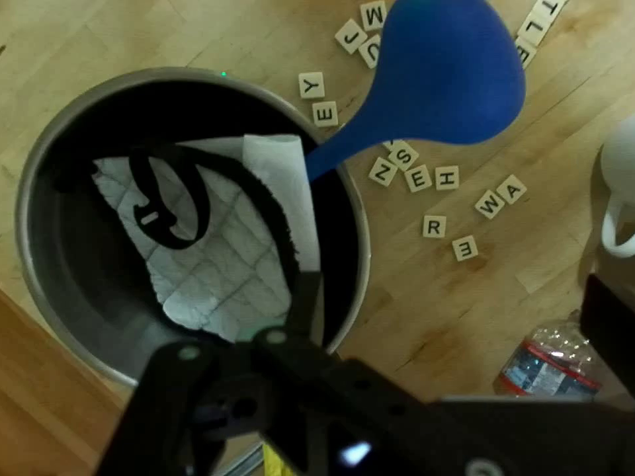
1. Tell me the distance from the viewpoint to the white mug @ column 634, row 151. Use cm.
31.3 cm
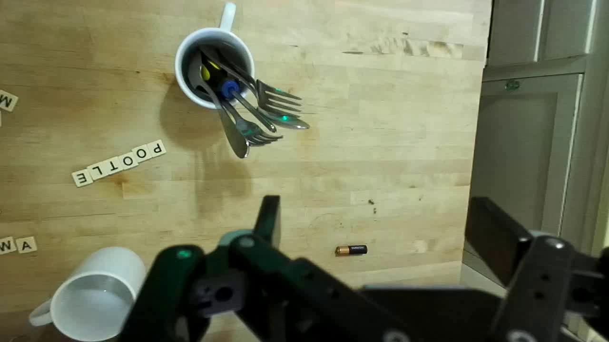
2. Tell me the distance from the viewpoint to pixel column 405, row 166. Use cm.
56.9 cm
